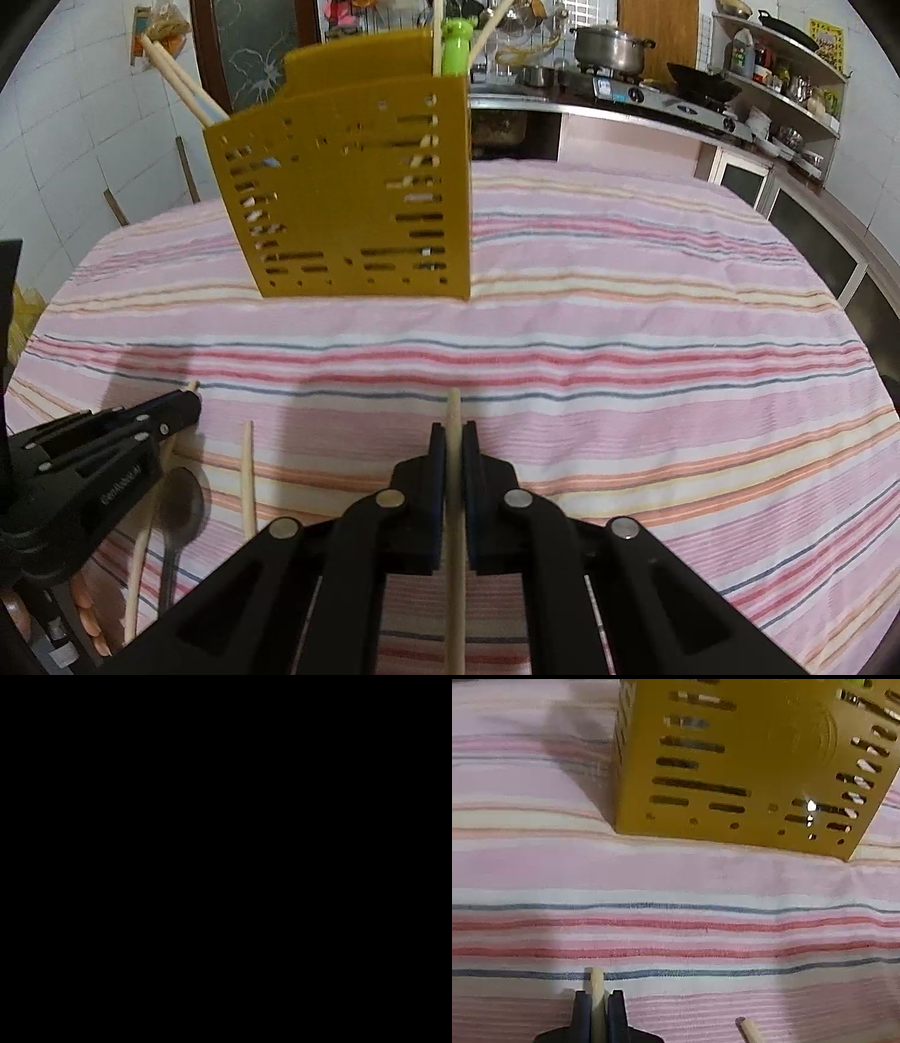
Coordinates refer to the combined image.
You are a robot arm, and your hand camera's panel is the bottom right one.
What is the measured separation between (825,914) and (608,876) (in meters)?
0.108

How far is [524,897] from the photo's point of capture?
141 millimetres

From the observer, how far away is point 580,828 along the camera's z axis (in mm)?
177

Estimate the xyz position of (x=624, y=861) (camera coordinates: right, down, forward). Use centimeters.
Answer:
(-2.3, 0.0, 16.8)

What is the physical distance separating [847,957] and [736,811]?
8.9cm

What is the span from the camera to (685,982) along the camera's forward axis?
0.436ft

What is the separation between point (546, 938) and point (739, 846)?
4.44 inches

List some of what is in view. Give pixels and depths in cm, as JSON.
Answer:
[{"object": "yellow slotted utensil holder", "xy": [768, 739], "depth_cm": 16.0}]

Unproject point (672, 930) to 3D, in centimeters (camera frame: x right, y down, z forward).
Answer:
(-0.1, 2.7, 14.8)

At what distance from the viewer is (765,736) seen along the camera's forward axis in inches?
6.27

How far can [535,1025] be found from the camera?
107 mm

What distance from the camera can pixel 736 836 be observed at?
7.76 inches

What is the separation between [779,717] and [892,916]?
0.417 ft

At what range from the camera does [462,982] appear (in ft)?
0.359

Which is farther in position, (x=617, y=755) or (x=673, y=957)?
(x=617, y=755)

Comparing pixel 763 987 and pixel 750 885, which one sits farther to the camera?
pixel 750 885

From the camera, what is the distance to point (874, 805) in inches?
7.71

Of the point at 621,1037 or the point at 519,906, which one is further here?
the point at 519,906
